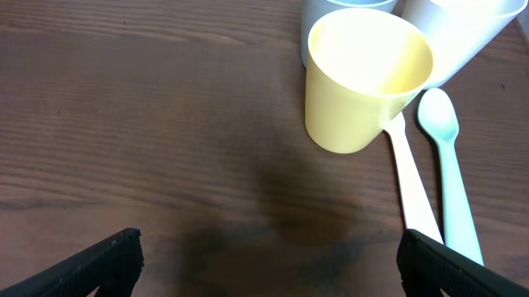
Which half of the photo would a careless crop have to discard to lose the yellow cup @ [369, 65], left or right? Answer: Right
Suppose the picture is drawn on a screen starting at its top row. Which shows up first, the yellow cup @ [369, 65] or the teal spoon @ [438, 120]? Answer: The yellow cup
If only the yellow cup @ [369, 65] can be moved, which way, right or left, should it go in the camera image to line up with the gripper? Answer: Left
